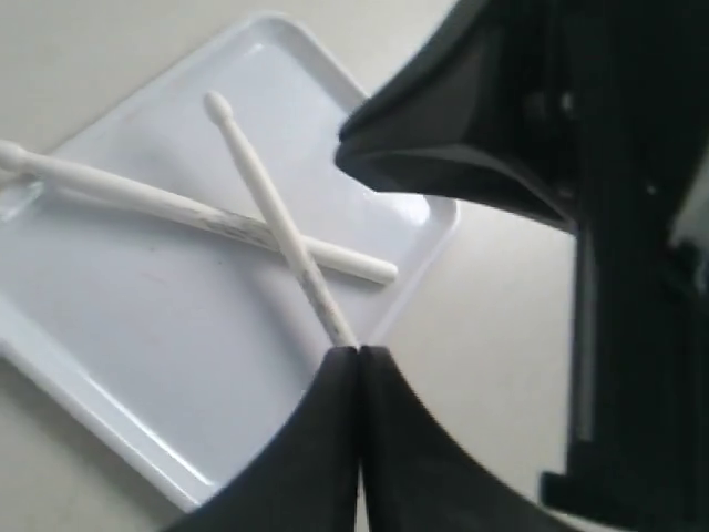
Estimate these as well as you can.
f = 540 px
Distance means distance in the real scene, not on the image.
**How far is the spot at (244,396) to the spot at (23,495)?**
Roughly 107 millimeters.

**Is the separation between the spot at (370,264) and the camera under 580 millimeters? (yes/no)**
yes

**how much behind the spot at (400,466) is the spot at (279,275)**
About 254 millimeters.

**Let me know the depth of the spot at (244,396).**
The depth is 299 millimeters.

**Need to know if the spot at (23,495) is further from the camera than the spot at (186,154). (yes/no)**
no

